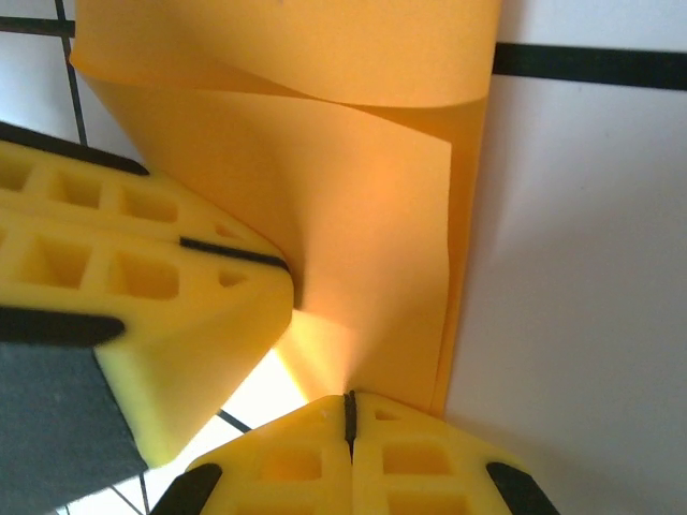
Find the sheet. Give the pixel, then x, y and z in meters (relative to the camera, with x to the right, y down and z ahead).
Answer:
(355, 205), at (0.002, -0.010, 0.074)

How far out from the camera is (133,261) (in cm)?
7.1

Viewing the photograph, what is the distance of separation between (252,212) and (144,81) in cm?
3.9

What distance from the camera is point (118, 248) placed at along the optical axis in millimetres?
69

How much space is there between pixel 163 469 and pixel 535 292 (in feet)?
0.535

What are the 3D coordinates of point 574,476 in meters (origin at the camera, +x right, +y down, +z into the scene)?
(0.039, 0.036, 0.071)

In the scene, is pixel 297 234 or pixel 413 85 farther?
pixel 297 234

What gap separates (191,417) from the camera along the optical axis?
7.4cm

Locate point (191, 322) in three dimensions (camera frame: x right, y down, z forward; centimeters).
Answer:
(-2.3, 0.9, 6.4)

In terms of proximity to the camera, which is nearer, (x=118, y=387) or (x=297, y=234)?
(x=118, y=387)

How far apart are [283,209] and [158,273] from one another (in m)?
0.026

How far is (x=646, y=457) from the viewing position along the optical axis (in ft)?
0.207

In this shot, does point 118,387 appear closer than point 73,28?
Yes

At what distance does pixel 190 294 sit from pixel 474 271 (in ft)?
0.152

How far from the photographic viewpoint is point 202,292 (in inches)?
2.77

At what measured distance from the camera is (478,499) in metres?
0.055

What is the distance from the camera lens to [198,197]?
0.299ft

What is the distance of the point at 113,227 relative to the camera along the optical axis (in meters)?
0.072
